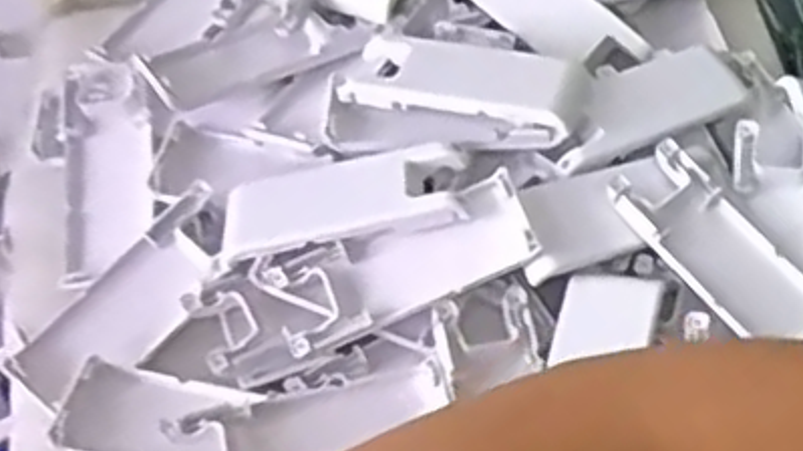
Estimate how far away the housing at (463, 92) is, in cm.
48.9
